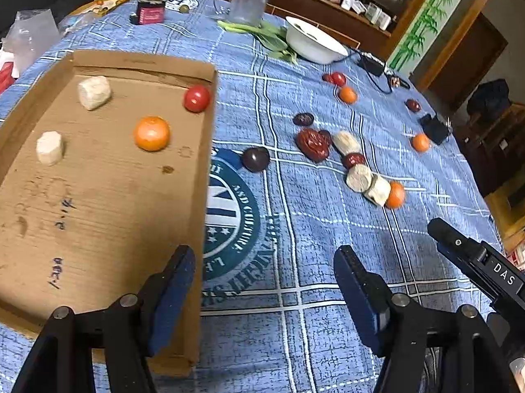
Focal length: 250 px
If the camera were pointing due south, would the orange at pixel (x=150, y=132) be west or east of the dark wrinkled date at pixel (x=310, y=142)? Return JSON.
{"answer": "east"}
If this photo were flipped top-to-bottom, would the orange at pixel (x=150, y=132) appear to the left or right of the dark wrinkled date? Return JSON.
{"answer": "left"}
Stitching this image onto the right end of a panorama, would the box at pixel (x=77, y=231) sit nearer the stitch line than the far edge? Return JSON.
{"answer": "yes"}
